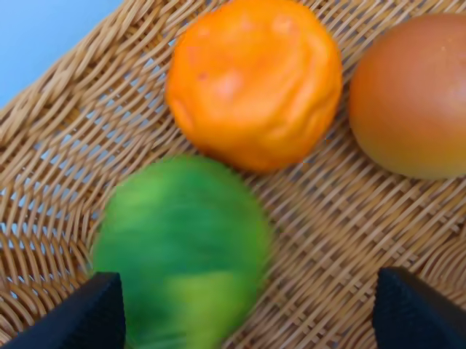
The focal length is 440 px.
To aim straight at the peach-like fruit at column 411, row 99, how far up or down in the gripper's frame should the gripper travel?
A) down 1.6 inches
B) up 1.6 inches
B)
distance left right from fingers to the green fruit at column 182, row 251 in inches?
Left 0.8 inches
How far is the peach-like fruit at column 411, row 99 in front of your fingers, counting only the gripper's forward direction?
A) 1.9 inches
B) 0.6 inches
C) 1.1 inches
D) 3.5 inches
A)
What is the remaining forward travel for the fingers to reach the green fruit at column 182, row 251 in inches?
0.5 inches
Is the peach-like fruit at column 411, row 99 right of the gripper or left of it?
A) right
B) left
A)
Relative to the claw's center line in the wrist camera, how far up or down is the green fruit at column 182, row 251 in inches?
Up 0.1 inches
